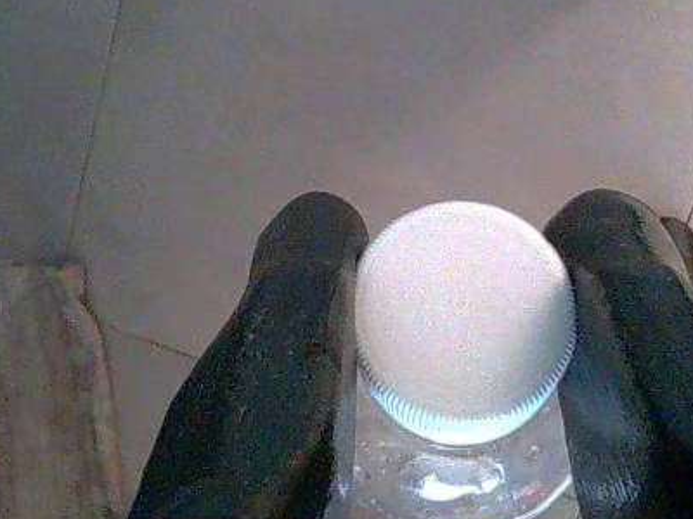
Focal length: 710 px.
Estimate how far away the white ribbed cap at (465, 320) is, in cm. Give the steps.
Actual span ~ 2.9 cm
Edge pixels: (465, 203), (465, 443)
Span in pixels = 443 - 203 = 240 px
Depth = focal length * actual span / span in pixels = 710 * 2.9 / 240 = 8.6 cm
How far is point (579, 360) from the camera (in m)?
0.082
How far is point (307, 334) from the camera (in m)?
0.071
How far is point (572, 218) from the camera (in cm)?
10.0
